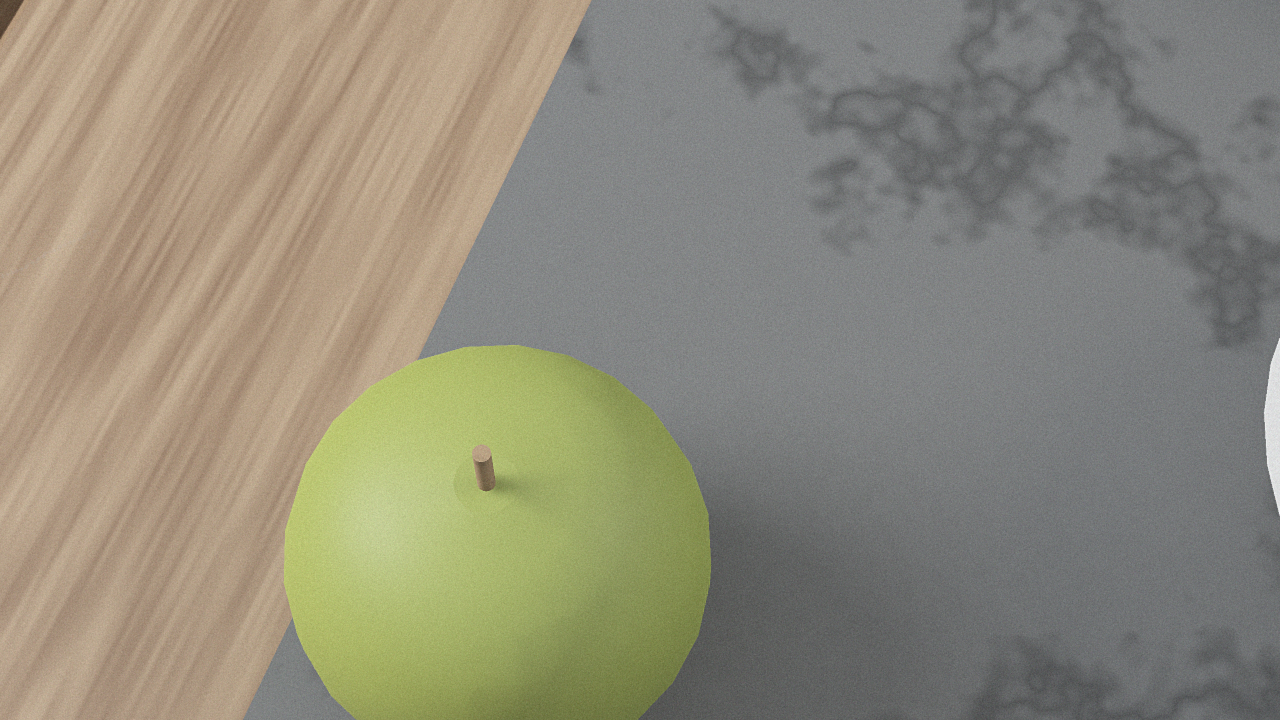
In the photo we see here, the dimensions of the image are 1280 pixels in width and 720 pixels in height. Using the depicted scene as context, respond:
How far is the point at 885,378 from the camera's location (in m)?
0.382

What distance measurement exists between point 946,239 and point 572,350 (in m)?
0.066

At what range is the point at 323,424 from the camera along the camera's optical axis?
14.94 inches

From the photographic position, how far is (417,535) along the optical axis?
0.311 meters

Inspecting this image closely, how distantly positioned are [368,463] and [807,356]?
93mm

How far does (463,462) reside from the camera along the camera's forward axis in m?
0.314

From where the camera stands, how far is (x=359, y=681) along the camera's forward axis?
0.319 meters

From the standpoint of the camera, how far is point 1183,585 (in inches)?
14.44

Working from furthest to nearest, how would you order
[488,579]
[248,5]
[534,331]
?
[248,5]
[534,331]
[488,579]

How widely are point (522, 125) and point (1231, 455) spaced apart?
13.2cm

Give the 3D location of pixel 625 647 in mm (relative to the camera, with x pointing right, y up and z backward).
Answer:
(-2, -39, -317)

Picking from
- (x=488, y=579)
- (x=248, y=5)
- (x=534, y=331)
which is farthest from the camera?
(x=248, y=5)

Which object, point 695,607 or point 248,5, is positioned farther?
point 248,5

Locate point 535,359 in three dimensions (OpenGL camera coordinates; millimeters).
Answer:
(-15, 0, -331)

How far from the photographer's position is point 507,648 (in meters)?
0.310

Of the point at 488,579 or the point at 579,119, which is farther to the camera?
the point at 579,119

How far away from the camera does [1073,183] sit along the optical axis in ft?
1.306

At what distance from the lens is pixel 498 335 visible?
0.386m

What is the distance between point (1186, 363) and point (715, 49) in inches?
3.87

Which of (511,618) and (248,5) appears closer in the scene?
(511,618)

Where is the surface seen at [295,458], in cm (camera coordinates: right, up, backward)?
(-5.6, -1.6, -37.7)

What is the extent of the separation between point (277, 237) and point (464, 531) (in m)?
0.102
